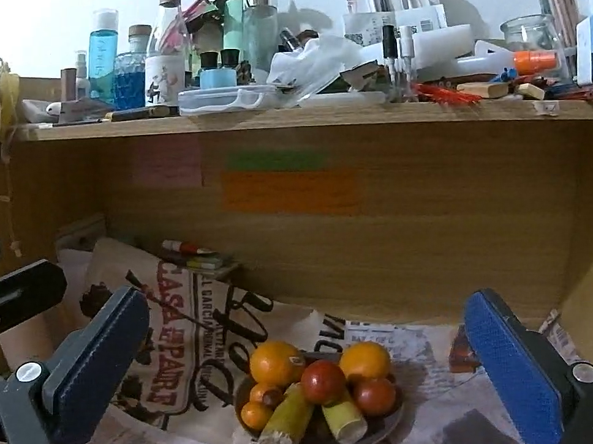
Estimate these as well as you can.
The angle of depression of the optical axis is 14 degrees.
